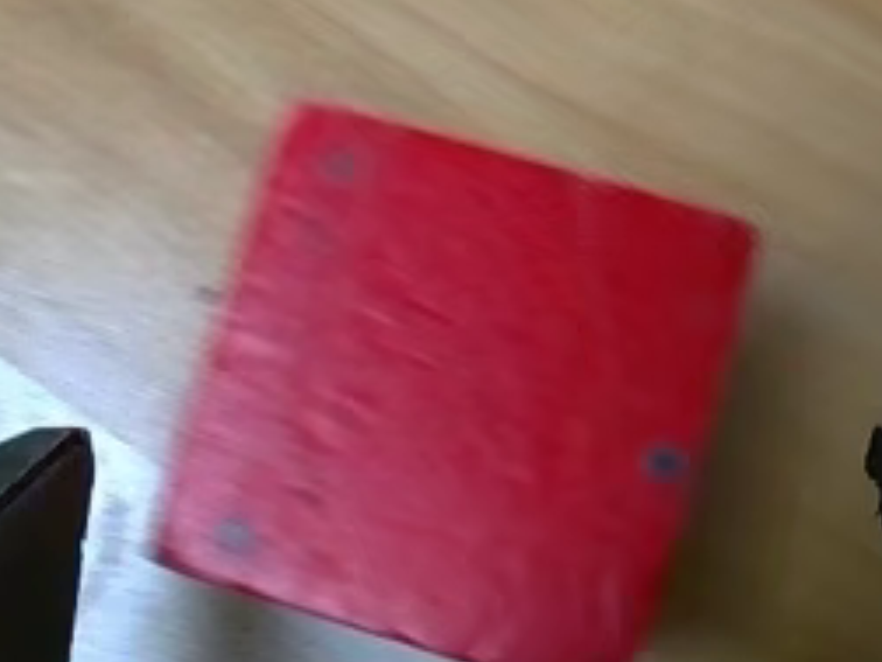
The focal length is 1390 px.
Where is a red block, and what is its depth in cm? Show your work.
Position in the image: (460, 394)
Opposite edges: (210, 317), (694, 470)
Size in the image = √((694 − 210)² + (470 − 317)²) = 508 px
True size ≈ 4.0 cm
Depth = focal length × true size / size in the image = 1390 × 4.0 / 508 = 10.9 cm
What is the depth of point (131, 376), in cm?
15.1
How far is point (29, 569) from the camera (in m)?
0.107
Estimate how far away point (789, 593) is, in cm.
14.3
